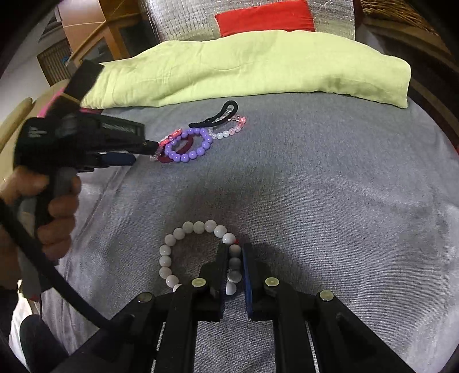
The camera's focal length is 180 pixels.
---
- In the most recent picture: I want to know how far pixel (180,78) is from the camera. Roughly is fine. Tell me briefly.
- Depth: 10 in.
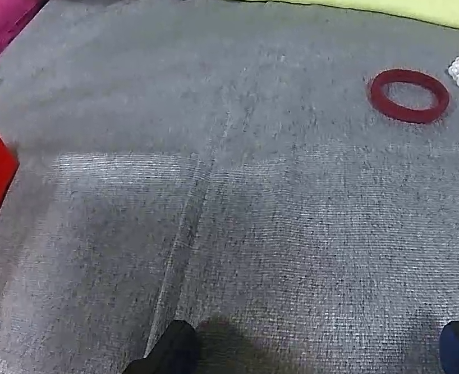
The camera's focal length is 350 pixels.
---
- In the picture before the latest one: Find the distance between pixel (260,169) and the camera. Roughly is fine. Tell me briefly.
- 6 in from the camera.
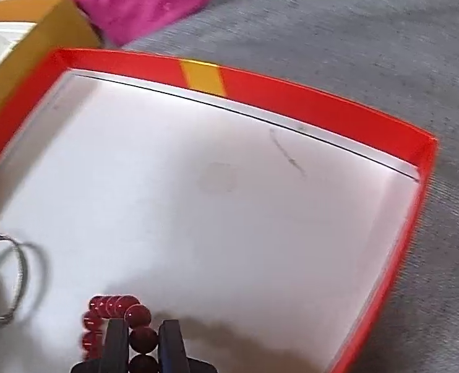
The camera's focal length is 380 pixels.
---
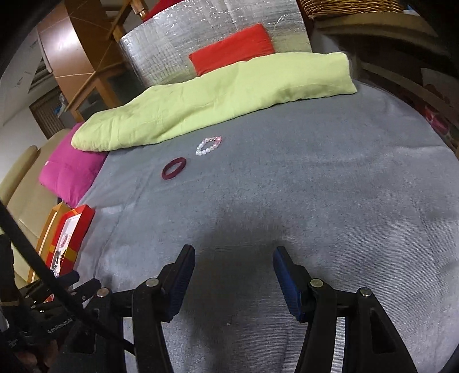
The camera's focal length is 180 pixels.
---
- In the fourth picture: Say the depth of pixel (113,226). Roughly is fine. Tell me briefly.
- Estimated at 10 in.
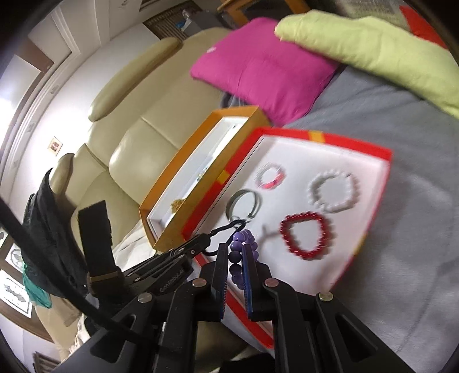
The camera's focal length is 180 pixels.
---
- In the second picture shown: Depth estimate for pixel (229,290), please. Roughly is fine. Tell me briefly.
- Estimated at 5 in.
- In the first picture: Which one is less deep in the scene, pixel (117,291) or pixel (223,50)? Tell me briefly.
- Pixel (117,291) is nearer.
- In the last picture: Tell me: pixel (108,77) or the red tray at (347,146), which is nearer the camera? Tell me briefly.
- The red tray at (347,146) is closest.
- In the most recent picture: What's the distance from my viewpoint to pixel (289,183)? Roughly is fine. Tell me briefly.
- About 10 in from the camera.
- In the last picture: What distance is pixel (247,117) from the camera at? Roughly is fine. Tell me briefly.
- It's about 15 in away.
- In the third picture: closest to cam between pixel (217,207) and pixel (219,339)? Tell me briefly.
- Pixel (219,339) is in front.
